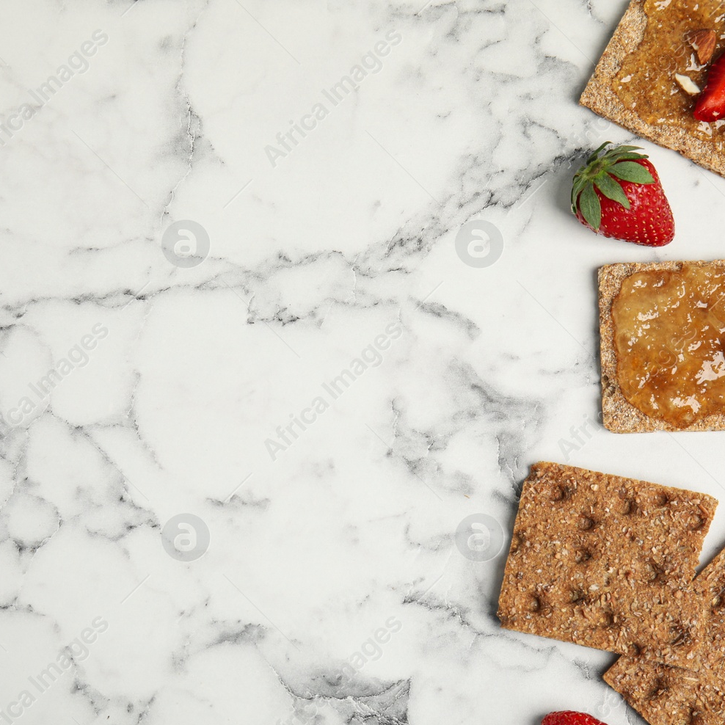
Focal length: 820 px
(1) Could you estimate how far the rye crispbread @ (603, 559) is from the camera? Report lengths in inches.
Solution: 11.1 in
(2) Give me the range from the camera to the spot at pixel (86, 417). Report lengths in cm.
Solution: 29.4 cm
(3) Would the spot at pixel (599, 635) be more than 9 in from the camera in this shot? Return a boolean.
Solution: true
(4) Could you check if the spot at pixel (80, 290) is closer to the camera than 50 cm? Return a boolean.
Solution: true
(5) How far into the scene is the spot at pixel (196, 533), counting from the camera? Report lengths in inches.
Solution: 11.5 in
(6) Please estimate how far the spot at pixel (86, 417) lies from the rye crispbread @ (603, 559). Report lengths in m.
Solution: 0.189 m
